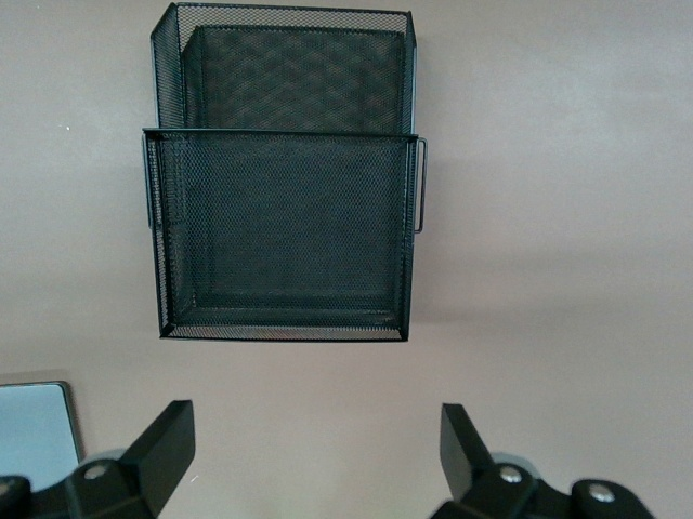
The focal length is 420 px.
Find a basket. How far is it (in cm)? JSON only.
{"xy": [283, 151], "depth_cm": 41.1}
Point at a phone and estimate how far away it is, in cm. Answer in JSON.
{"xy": [39, 440], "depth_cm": 58.7}
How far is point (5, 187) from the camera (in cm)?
52.1
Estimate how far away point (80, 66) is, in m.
0.494
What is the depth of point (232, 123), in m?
0.512
